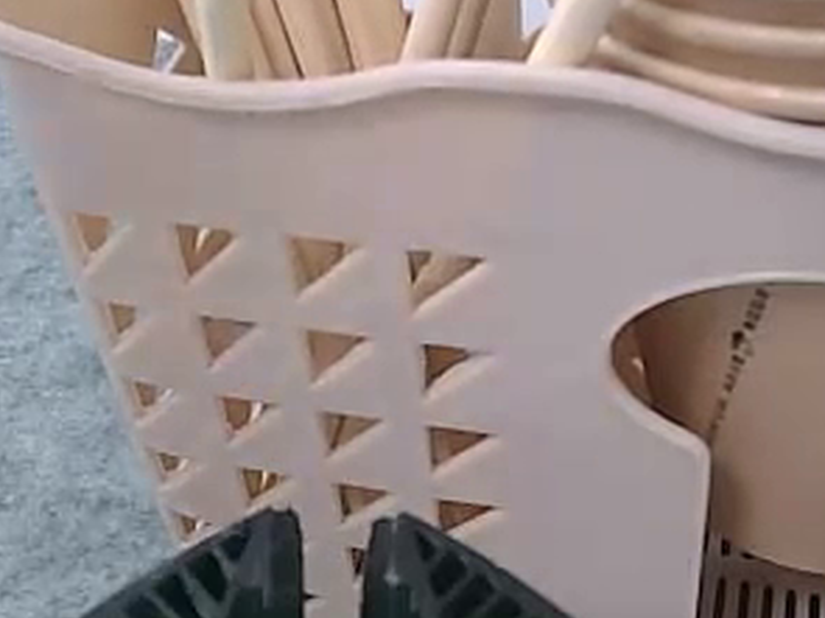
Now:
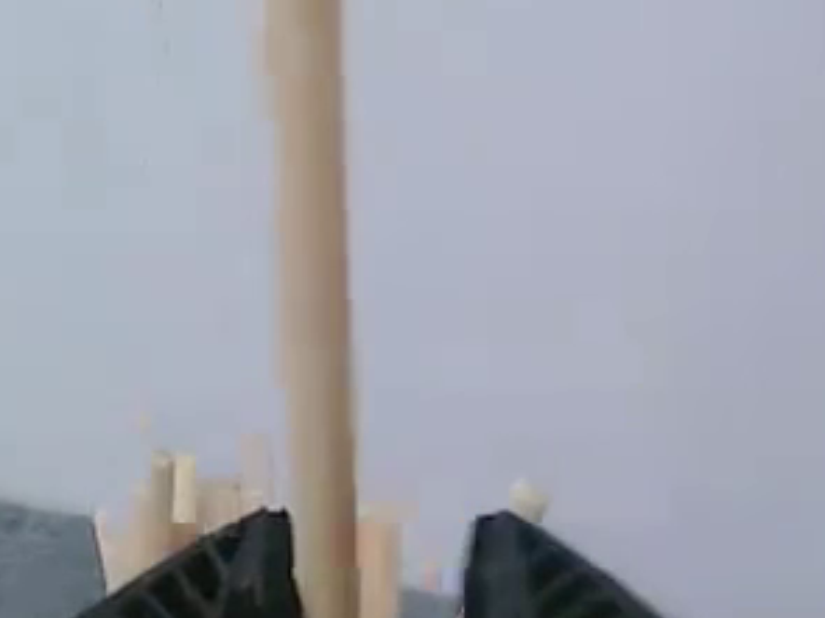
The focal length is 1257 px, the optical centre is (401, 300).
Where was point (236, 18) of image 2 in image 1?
out of view
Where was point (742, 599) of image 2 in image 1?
out of view
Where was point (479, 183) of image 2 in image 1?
out of view
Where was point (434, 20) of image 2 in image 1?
out of view
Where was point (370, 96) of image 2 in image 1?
out of view
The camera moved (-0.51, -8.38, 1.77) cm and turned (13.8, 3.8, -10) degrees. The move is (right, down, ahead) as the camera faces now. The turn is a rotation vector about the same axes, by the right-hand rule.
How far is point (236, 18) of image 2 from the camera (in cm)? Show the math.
In image 1: out of view, so can't triangulate
Estimated depth ≈ 37.5 cm
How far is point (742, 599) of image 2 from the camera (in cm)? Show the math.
In image 1: out of view, so can't triangulate
Estimated depth ≈ 42.8 cm
